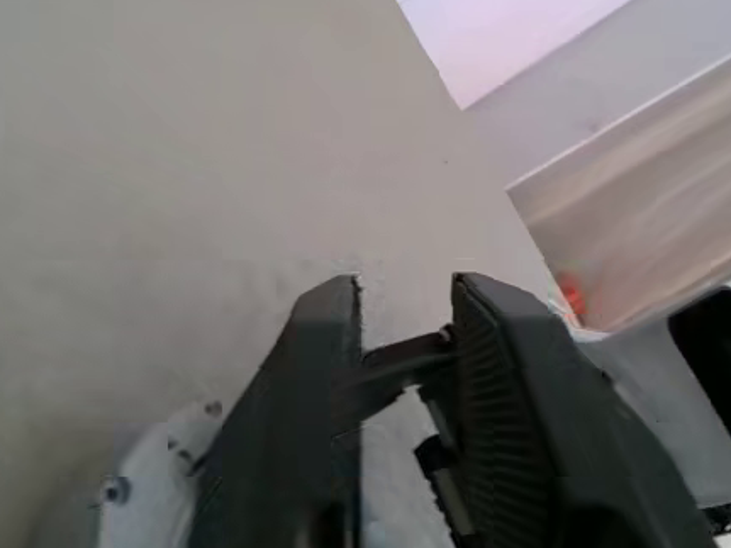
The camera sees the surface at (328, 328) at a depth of 0.082 metres.
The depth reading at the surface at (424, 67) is 0.568 metres.
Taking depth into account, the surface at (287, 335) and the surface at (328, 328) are 0.005 metres apart.
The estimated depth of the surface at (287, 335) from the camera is 0.081 metres.
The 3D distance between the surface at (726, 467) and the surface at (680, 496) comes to 0.107 metres.
